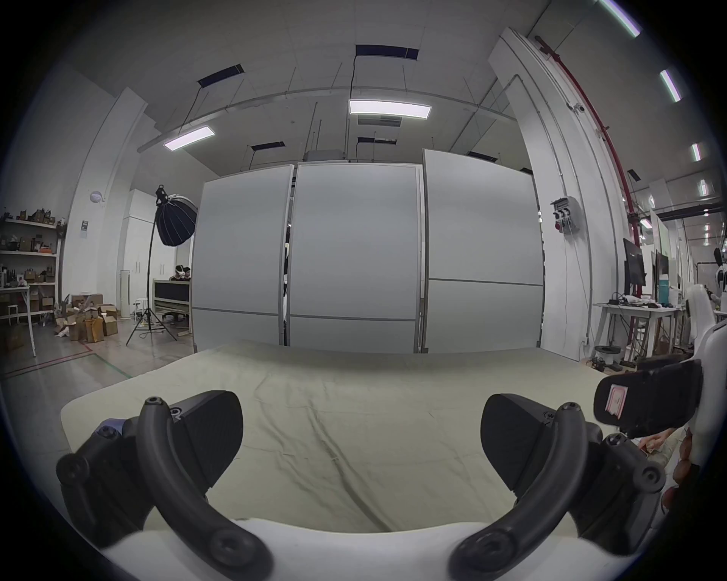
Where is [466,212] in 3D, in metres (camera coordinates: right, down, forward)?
(0.819, -0.629, 1.518)

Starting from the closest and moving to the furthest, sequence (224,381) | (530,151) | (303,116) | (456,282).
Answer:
1. (224,381)
2. (456,282)
3. (530,151)
4. (303,116)

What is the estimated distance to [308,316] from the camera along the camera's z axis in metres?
1.551

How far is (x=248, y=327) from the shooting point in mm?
1548

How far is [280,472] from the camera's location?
0.992ft

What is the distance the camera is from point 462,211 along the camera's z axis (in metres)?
1.518

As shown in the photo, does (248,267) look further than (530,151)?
No

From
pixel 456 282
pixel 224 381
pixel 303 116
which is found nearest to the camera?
pixel 224 381

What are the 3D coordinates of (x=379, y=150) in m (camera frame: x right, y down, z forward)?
(0.545, -4.906, 6.443)

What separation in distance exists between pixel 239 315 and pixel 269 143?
6851 mm

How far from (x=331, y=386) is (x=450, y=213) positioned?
146.8cm

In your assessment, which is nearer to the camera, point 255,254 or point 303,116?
point 255,254

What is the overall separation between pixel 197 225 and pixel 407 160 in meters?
7.462

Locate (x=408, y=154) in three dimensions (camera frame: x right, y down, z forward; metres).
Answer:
(1.598, -4.882, 6.573)

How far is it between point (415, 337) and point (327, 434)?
1.193 meters

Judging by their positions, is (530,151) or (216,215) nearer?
(216,215)

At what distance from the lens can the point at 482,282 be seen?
1.524 m

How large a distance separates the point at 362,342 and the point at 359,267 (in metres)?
0.542

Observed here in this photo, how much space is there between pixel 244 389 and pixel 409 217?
148.3 centimetres

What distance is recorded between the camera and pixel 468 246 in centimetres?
152.2

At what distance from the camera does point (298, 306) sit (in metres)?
1.551

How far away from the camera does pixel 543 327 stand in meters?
2.094

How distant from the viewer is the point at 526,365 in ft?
2.743
